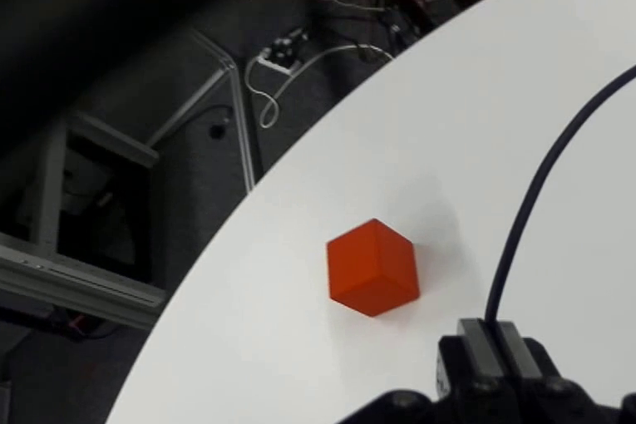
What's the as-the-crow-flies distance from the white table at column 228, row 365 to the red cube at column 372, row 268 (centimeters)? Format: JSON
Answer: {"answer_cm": 24.9}
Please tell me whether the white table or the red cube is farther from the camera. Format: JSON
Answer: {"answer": "white table"}
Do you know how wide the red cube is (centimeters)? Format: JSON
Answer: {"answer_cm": 6.9}
